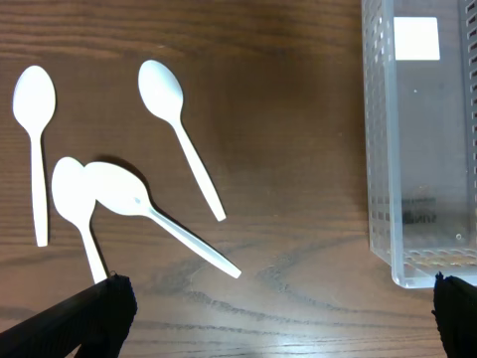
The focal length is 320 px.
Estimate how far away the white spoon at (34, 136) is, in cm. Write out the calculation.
Actual size ≈ 14.8 cm
Endpoints: (34, 66), (34, 224)
Size in the image = 224 - 66 = 158 px
Distance = focal length · actual size / size in the image = 320 · 14.8 / 158 = 30.0 cm
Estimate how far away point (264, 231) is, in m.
0.306
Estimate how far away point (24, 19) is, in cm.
30.3
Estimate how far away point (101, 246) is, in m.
0.295
